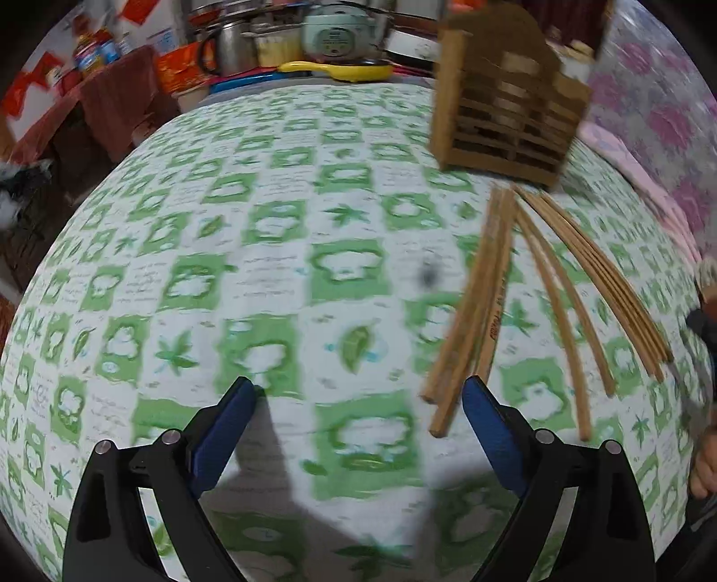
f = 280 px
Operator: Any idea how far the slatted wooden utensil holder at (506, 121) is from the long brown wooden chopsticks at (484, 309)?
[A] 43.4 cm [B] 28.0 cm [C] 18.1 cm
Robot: [C]
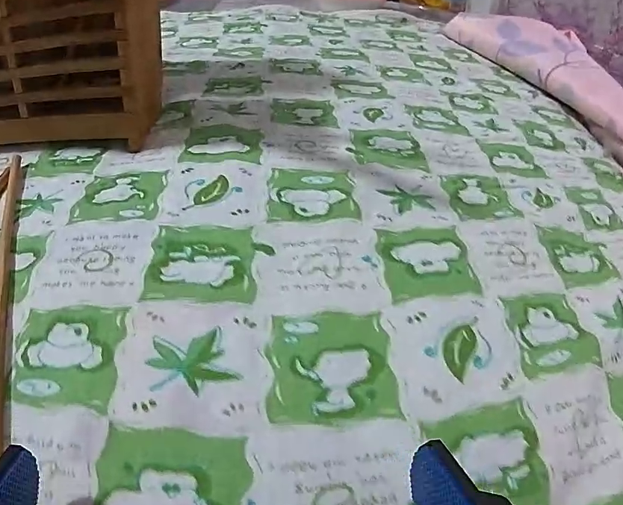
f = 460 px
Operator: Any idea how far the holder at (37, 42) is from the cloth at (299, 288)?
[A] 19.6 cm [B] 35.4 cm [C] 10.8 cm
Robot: [A]
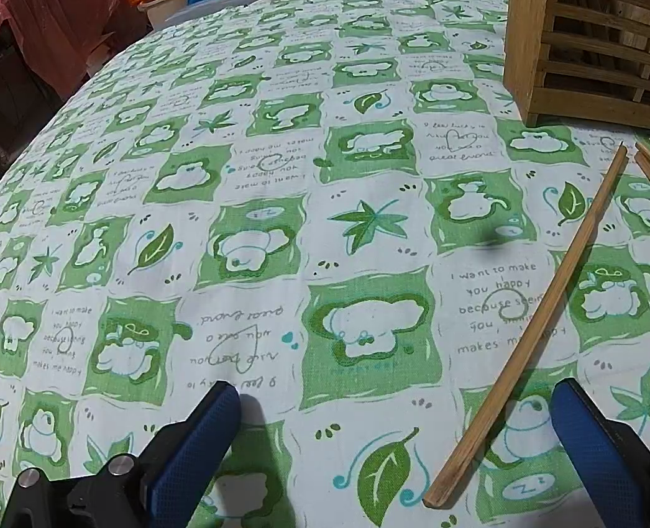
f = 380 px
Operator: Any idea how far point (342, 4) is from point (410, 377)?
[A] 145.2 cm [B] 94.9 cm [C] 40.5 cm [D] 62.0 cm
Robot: [C]
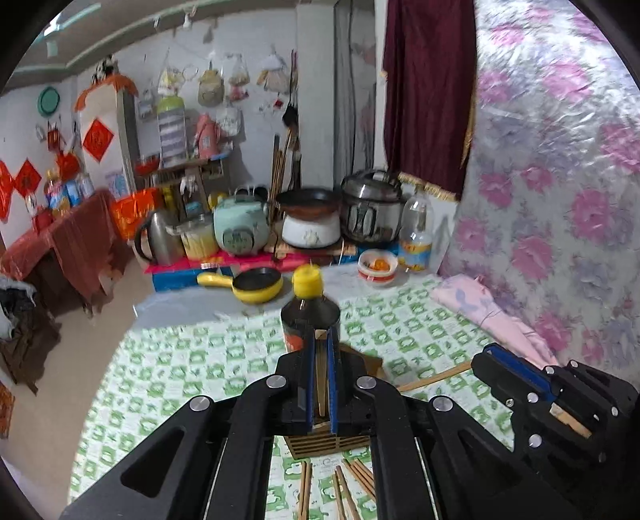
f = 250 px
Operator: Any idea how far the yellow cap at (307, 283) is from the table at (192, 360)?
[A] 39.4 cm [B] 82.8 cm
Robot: [A]
